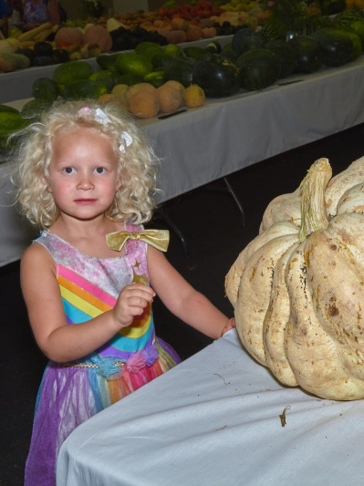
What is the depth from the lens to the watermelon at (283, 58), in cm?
375.0
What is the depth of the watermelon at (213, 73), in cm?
339.6
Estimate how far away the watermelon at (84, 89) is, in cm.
314.5
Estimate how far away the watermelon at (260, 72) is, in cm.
352.3
